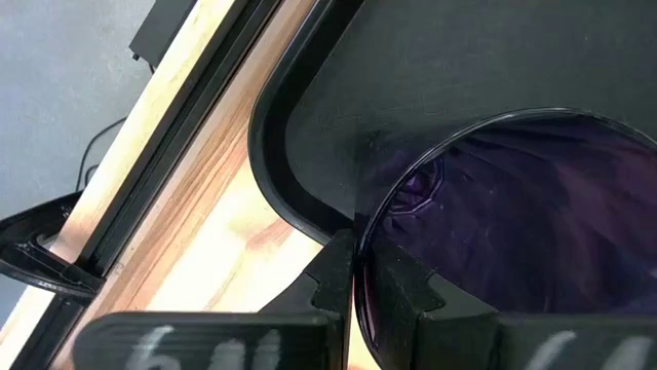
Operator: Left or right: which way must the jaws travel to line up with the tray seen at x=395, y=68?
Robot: Looks like right.
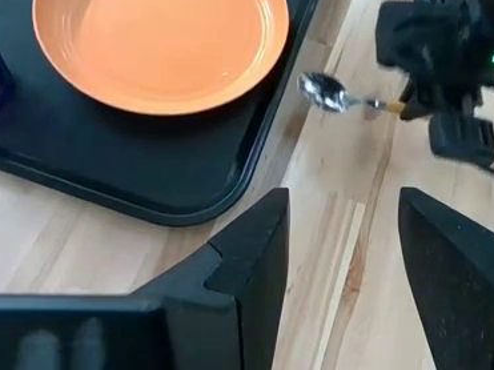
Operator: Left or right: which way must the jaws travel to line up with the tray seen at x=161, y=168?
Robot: Looks like left.
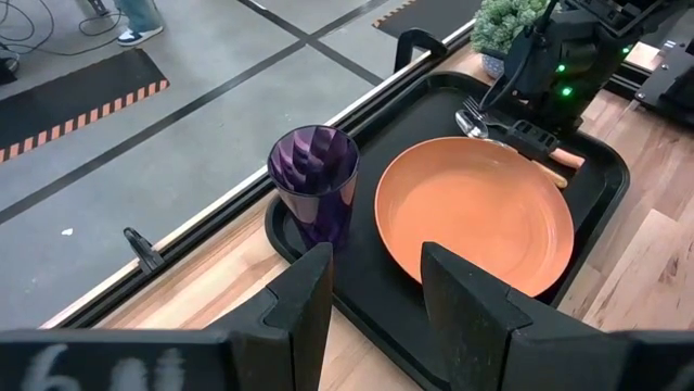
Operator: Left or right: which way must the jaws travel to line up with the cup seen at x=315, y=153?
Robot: Looks like left.
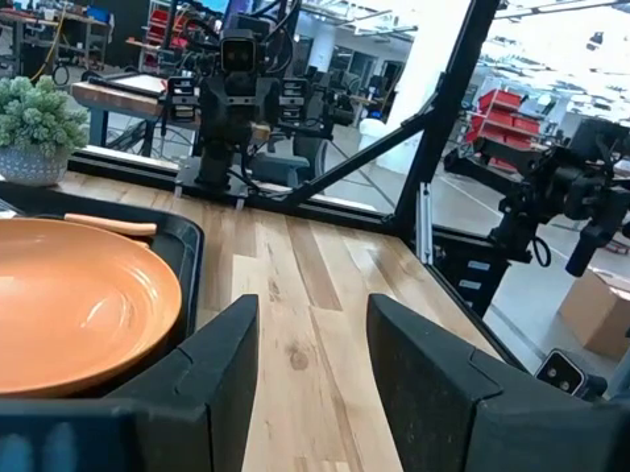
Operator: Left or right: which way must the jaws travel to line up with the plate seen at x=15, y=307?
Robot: Looks like left.
